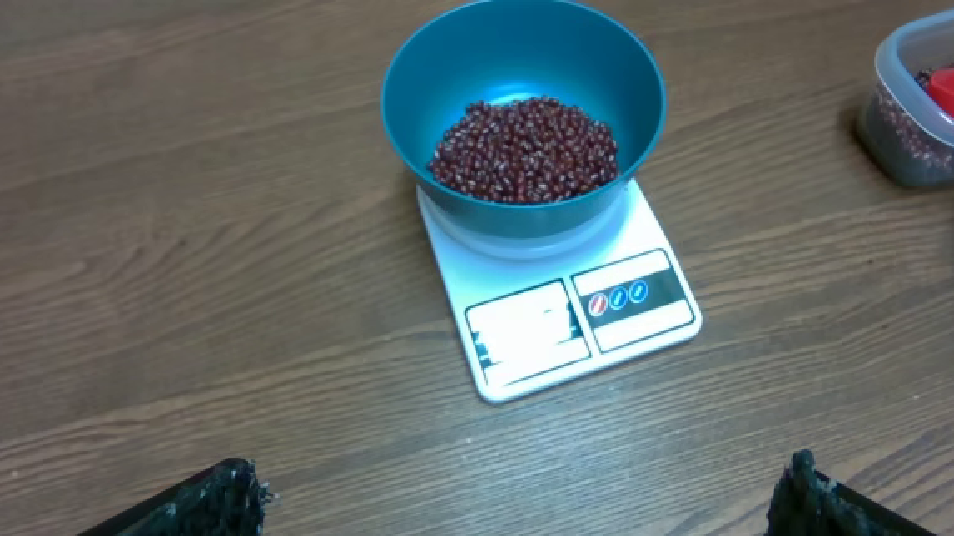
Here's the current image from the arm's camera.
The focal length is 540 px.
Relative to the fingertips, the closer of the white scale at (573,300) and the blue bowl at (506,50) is the white scale.
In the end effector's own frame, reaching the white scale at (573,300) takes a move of 31 mm to the right, 82 mm down and 246 mm forward.
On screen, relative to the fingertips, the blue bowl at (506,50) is higher.
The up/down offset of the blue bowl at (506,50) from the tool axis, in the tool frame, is 64 mm up.
